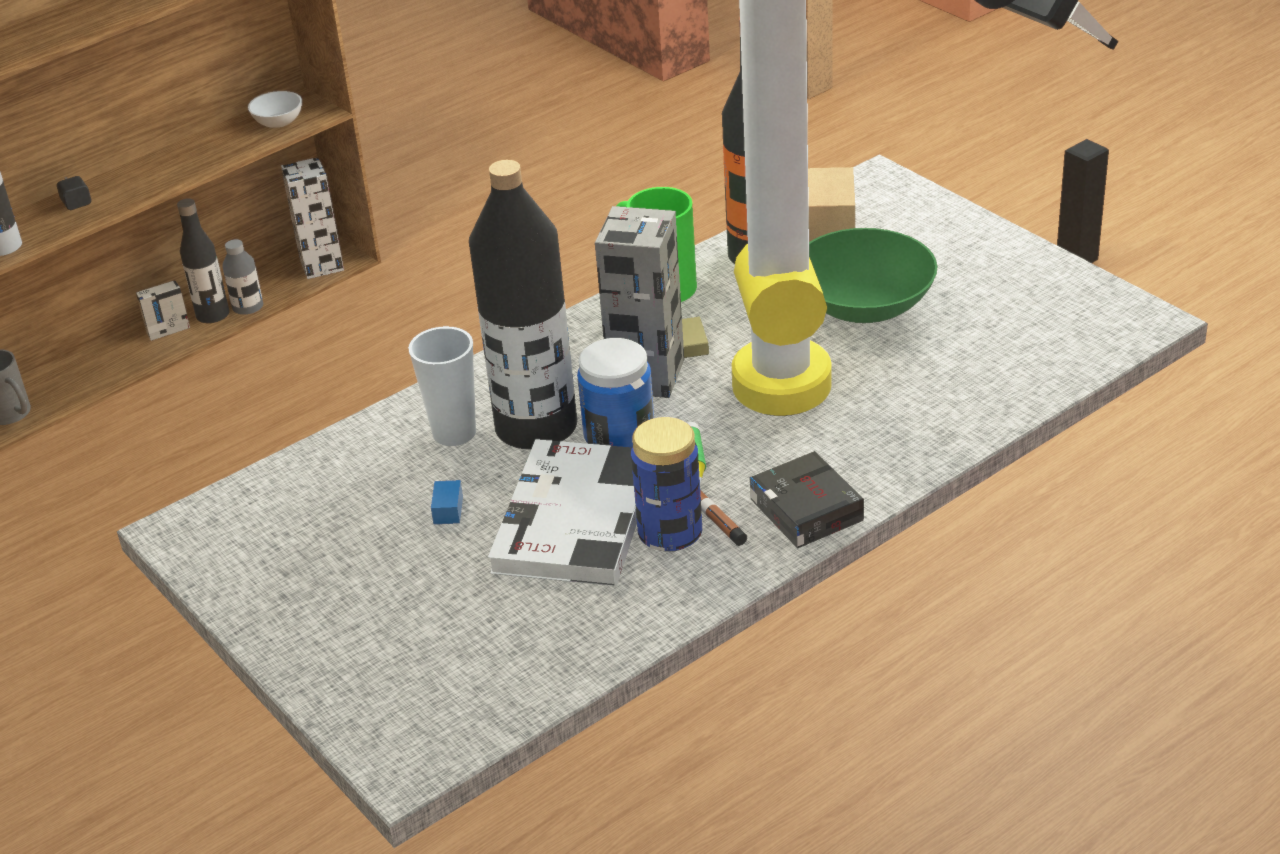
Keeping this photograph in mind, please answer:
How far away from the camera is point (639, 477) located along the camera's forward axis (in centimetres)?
180.9

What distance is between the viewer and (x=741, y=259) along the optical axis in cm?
198.6

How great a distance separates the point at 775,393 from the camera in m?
2.00

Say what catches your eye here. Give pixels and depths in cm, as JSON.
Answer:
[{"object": "bottle", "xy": [522, 314], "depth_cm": 189.4}, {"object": "book", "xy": [569, 515], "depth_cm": 187.8}]

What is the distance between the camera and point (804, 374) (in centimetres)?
201.2

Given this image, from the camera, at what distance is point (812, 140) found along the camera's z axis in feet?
12.49

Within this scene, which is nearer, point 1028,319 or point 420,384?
point 420,384

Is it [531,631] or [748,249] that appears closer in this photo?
[531,631]

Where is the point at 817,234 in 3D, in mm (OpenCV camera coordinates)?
(208, -226, 2253)

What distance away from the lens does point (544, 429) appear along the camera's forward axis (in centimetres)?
198.4

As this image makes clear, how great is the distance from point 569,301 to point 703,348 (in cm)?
133.2

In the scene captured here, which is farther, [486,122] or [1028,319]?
[486,122]

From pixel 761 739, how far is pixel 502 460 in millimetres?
757

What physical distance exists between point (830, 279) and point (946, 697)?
70.3 cm

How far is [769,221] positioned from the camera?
1.89m

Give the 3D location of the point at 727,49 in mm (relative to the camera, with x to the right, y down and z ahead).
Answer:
(188, -812, 4135)

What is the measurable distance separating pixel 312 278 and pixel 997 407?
1813 millimetres

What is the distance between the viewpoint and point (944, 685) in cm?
262.2
